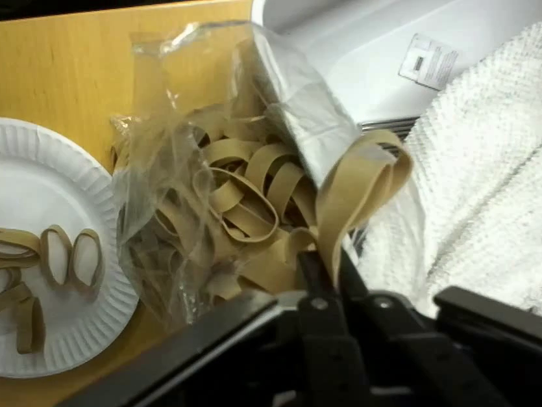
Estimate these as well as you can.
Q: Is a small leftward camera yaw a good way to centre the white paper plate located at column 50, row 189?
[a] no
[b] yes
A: b
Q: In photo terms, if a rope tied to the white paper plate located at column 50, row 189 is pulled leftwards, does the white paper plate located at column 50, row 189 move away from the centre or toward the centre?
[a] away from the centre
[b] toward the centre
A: a
